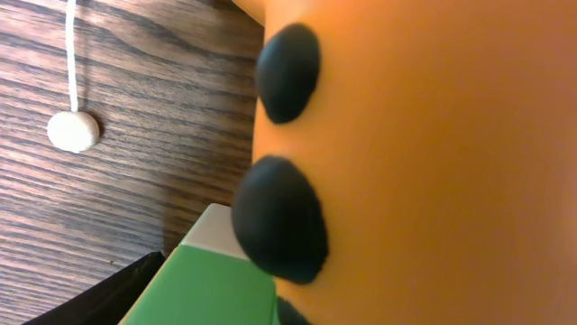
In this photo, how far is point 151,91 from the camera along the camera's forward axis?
84mm

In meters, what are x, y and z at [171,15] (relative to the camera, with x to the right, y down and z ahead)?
(-0.032, -0.040, 0.078)

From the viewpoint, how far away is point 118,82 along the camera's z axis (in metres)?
0.084

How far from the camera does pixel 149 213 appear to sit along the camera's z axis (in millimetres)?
95

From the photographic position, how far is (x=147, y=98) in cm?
8.5

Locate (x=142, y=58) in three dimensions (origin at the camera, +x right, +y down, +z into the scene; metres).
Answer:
(-0.041, -0.030, 0.082)

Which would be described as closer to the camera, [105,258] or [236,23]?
[236,23]

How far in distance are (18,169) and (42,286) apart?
45 millimetres

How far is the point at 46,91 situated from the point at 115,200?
38mm

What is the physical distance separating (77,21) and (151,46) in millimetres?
22

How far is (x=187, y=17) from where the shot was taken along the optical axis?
3.08 inches

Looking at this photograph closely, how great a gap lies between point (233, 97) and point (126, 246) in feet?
0.209

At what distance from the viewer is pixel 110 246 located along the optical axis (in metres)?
0.100

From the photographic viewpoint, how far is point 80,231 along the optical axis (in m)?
0.099

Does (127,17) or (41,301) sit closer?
(127,17)

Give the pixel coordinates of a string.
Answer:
(72,131)

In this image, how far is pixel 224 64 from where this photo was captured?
81mm

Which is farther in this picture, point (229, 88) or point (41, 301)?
point (41, 301)
